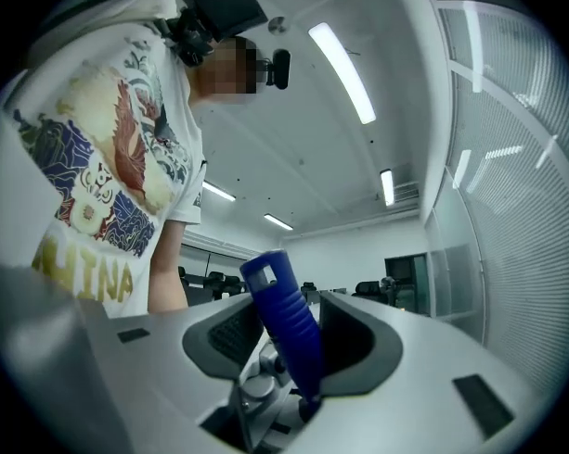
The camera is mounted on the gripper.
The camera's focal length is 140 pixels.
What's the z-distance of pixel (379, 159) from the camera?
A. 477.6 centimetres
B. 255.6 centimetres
B
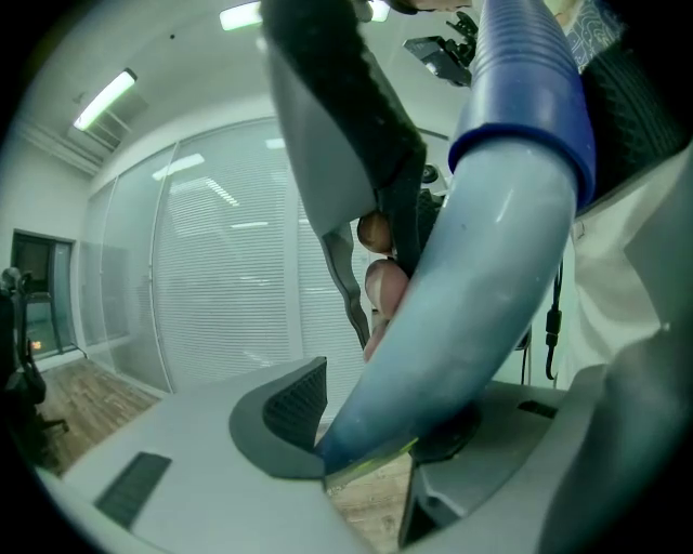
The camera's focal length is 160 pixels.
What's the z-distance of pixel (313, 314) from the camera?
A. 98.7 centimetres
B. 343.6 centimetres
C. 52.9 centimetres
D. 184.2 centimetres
A
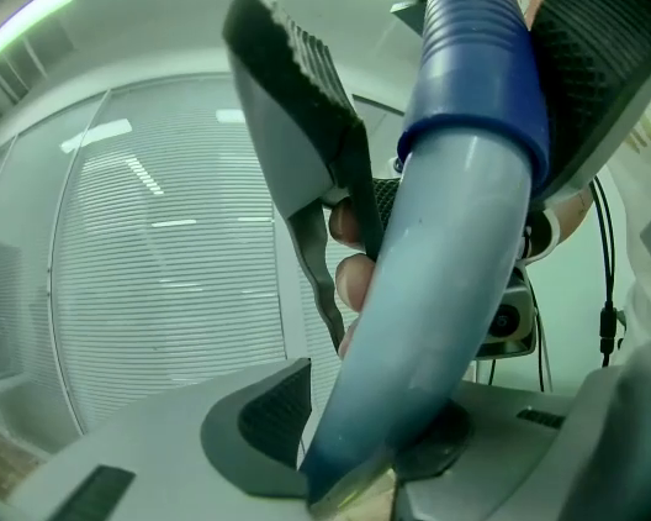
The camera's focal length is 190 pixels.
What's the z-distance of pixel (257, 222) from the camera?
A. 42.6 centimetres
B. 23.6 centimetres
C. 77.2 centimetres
C
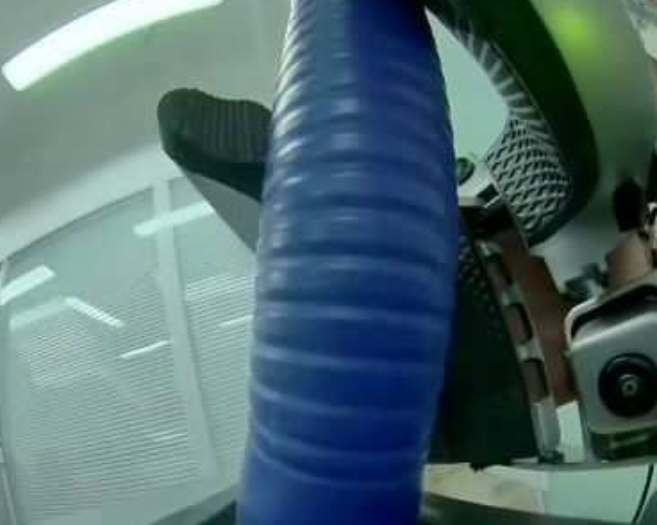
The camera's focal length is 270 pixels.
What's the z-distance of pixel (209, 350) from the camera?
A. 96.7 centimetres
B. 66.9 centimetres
A
